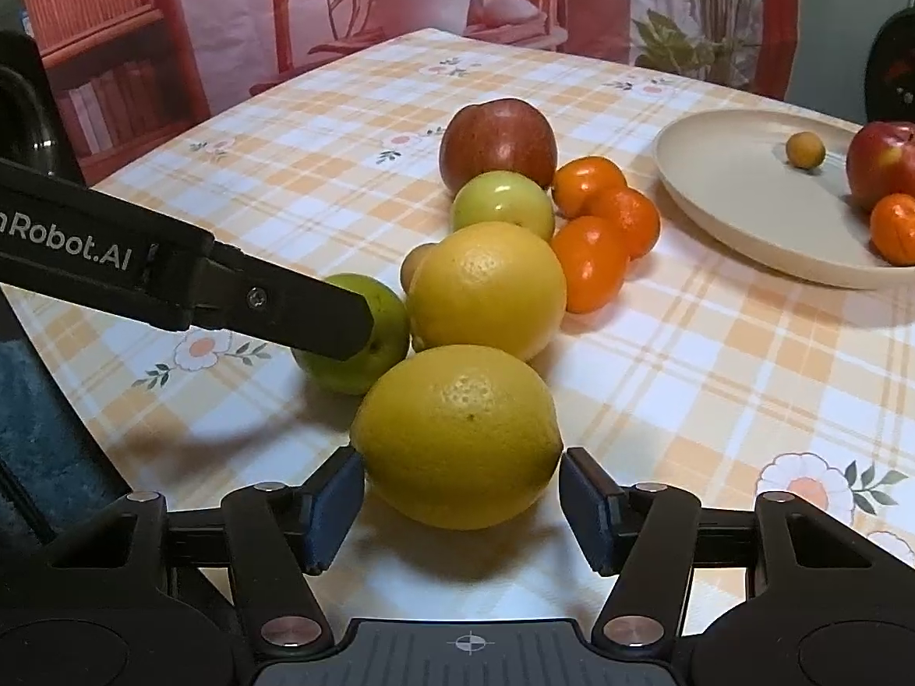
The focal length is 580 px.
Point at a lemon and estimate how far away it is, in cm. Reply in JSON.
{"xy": [457, 432], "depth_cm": 13.0}
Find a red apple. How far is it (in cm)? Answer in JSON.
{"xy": [500, 132], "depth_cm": 28.3}
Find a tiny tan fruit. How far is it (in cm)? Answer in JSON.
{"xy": [803, 150], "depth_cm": 32.4}
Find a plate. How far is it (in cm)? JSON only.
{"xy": [722, 164], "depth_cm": 34.0}
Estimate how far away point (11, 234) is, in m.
0.073
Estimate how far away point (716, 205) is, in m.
0.305
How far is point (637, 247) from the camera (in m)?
0.261
